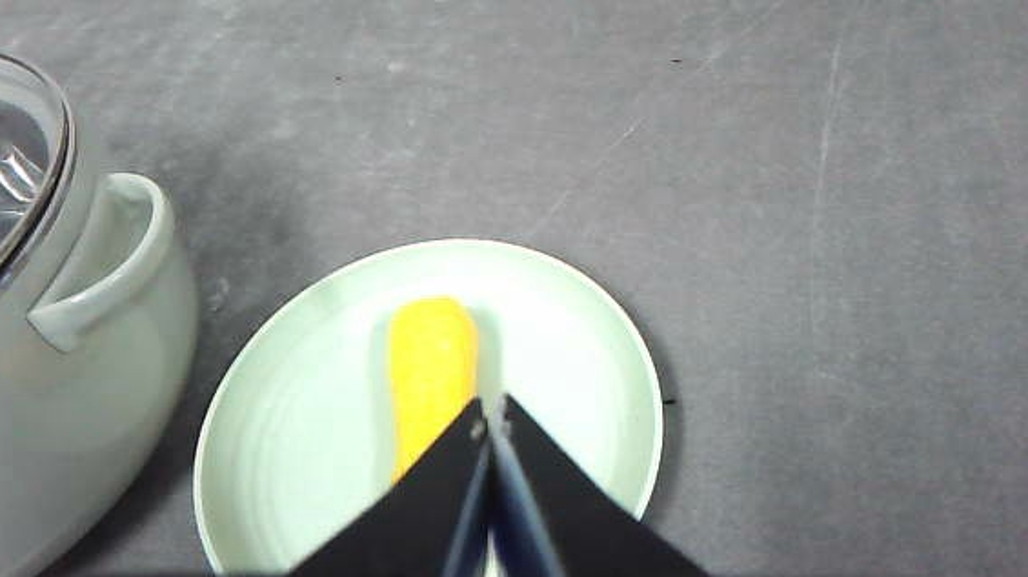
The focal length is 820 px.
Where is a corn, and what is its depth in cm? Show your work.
Position in the image: (432, 372)
Opposite edges: (390, 389), (477, 389)
Size in the image = 477 − 390 = 87 px
Real size ≈ 3.7 cm
Distance from the camera = focal length × real size ÷ size in the image = 820 × 3.7 ÷ 87 = 34.9 cm
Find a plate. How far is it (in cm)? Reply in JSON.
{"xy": [286, 445], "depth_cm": 37.2}
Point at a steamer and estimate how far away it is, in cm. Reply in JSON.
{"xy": [53, 372], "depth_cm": 30.2}
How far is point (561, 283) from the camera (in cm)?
38.8
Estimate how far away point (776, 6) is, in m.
0.532
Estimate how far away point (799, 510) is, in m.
0.323
